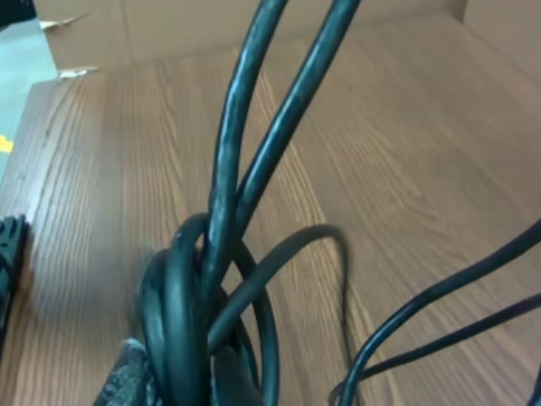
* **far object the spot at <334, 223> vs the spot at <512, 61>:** The spot at <512, 61>.
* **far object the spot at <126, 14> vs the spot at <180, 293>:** The spot at <126, 14>.
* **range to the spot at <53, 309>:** 51.9 cm.
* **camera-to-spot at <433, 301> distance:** 51.7 cm.
